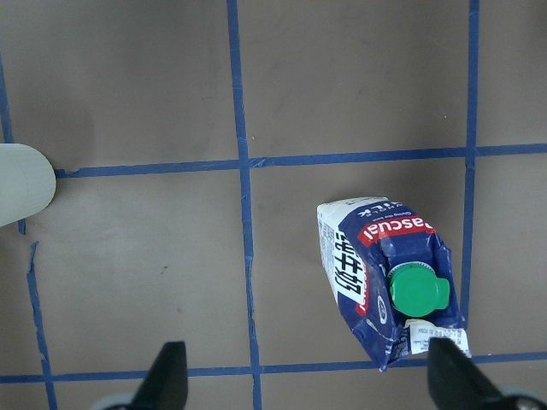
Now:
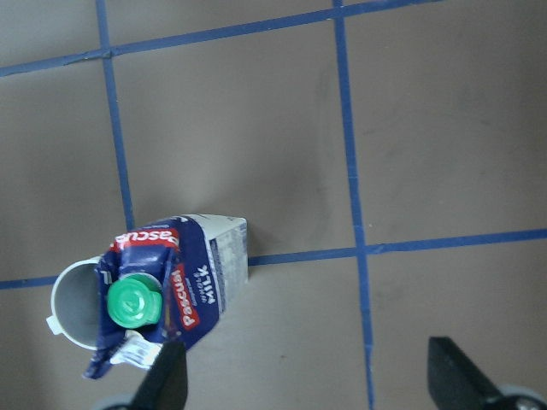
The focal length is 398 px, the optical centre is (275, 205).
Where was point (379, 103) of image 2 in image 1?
[265, 13]
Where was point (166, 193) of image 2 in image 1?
[45, 94]
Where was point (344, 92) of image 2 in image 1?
out of view
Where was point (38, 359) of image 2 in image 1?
out of view
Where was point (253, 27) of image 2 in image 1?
out of view
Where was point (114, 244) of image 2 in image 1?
out of view
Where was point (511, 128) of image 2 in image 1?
[389, 49]
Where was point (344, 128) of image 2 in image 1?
[231, 37]
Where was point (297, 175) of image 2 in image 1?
[182, 83]
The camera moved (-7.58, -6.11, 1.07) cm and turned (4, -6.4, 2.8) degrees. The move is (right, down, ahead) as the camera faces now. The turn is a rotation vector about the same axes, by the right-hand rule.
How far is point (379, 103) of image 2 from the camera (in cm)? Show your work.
In image 1: (265, 13)
Lens distortion: small
Corrected for the turn = (265, 13) rotated by (-4, 6.4, -2.8) degrees = (301, 45)
Shift in x = 301 - 379 = -78 px
Pixels from centre = 301 - 275 = 26 px
Depth = (focal length × move right - pixels from centre × move ahead) / shift = (398 × (-7.58) - 26 × 1.07) / (-78) = (-3016.84 - 27.82) / (-78) = -3044.66 / (-78) = 39.0 cm
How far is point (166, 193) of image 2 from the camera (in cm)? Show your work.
In image 1: (45, 94)
Lens distortion: small
Corrected for the turn = (45, 94) rotated by (-4, 6.4, -2.8) degrees = (100, 138)
Shift in x = 100 - 166 = -66 px
Pixels from centre = 100 - 275 = -175 px
Depth = (focal length × move right - pixels from centre × move ahead) / shift = (398 × (-7.58) - (-175) × 1.07) / (-66) = (-3016.84 - (-187.25)) / (-66) = -2829.59 / (-66) = 42.9 cm
